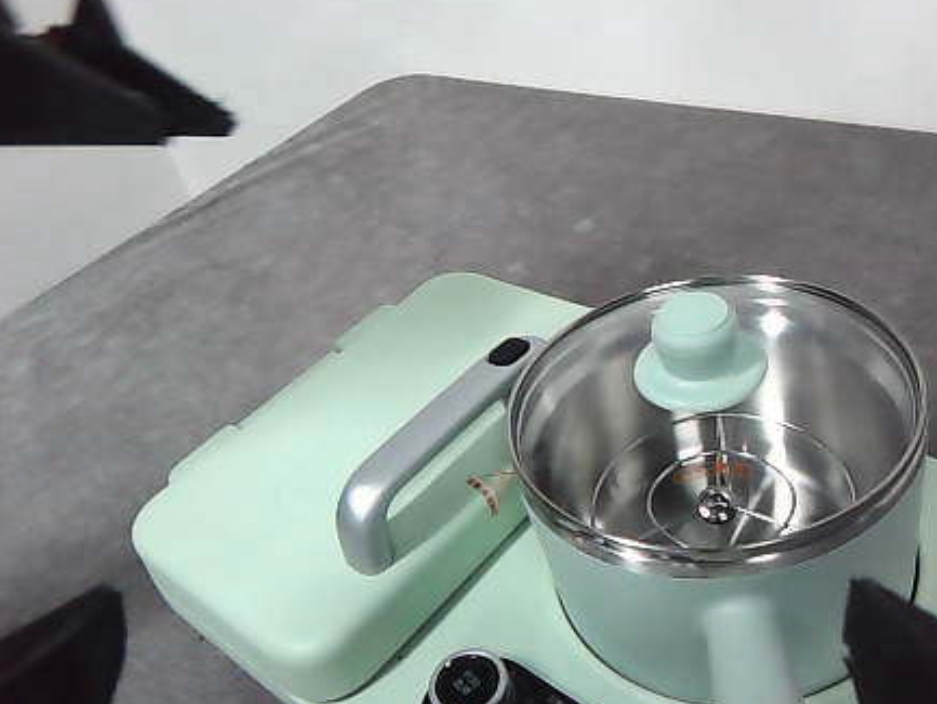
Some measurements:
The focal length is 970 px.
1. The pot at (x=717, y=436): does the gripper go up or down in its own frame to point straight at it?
down
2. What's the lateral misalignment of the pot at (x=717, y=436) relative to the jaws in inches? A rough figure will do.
4 to the right
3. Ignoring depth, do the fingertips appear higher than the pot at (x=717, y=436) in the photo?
no
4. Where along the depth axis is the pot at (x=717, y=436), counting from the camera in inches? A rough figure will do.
16
